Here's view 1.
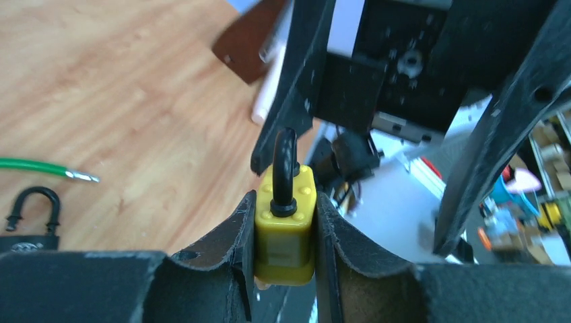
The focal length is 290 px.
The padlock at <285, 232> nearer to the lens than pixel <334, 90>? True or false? true
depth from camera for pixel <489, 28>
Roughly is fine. about 140 mm
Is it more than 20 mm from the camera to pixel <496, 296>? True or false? true
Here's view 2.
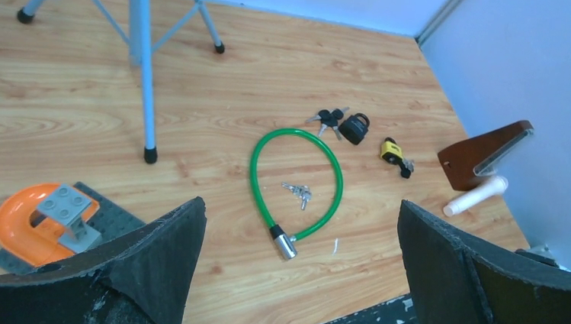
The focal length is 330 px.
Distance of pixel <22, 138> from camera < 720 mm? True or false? true
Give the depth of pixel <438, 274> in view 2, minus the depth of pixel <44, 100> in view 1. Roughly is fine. -260 mm
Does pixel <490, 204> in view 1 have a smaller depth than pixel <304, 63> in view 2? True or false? false
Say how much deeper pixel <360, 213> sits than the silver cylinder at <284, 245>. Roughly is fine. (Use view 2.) about 109 mm
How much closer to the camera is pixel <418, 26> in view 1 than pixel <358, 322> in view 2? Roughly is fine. 357 mm
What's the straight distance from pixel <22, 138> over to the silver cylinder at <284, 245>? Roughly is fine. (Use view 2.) about 402 mm
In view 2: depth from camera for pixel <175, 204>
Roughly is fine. about 508 mm
